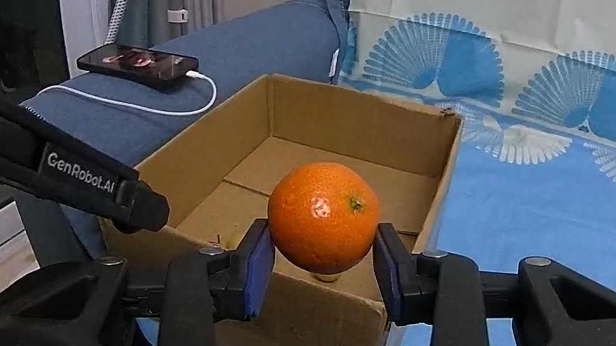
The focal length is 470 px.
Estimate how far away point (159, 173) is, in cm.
47.1
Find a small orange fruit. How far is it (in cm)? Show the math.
Location: (323, 213)
Endpoints: (283, 178), (363, 257)
Span in pixels = √((363 − 283)² + (257 − 178)²) = 112 px
Physical span ≈ 3.3 cm
Depth = focal length × physical span ÷ span in pixels = 470 × 3.3 ÷ 112 = 13.8 cm
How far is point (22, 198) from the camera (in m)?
0.447
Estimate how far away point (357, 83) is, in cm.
92.5
